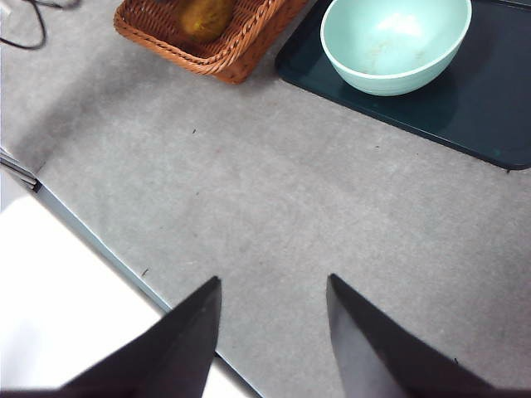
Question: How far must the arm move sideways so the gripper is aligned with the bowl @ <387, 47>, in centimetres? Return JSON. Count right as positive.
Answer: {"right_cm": 11.3}

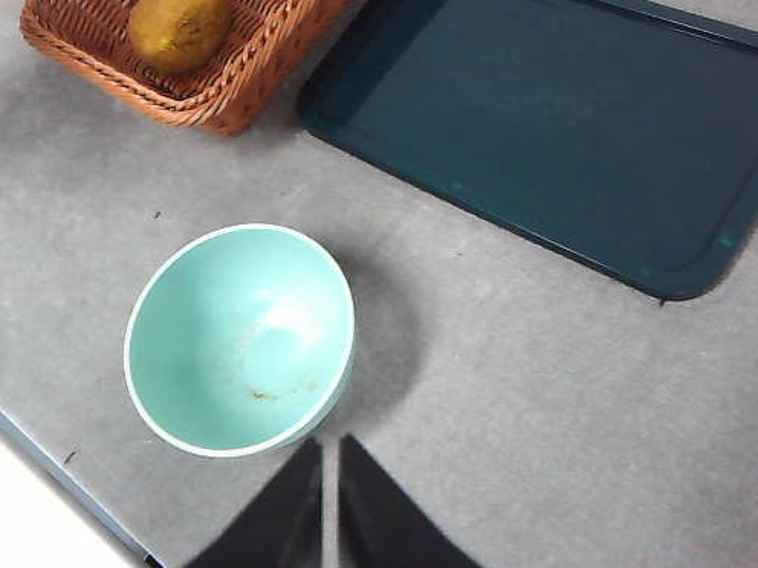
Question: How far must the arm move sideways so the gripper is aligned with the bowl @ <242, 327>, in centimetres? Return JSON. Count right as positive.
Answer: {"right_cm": -4.9}

